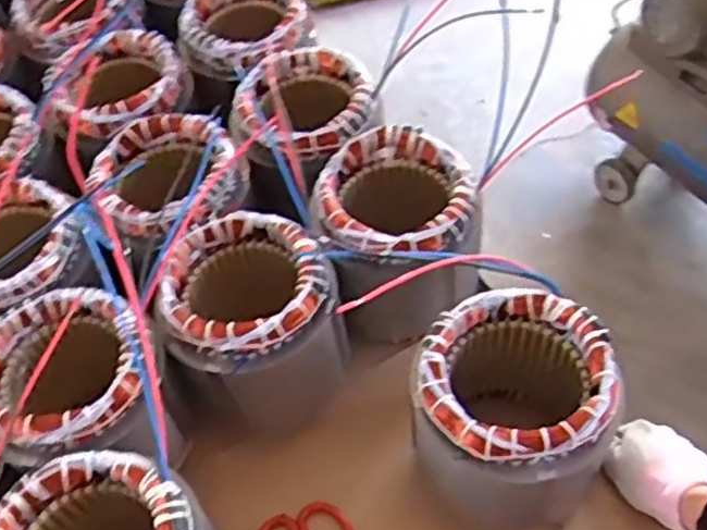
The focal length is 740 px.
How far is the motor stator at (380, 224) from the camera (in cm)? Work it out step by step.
Endpoints: (392, 124), (392, 345)
Physical size ≈ 21.4 cm
Apparent size = 345 - 124 = 221 px
Depth = focal length × physical size / apparent size = 740 × 21.4 / 221 = 71.7 cm
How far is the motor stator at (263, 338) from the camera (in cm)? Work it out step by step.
Endpoints: (256, 212), (256, 436)
Physical size ≈ 20.4 cm
Apparent size = 436 - 212 = 224 px
Depth = focal length × physical size / apparent size = 740 × 20.4 / 224 = 67.4 cm
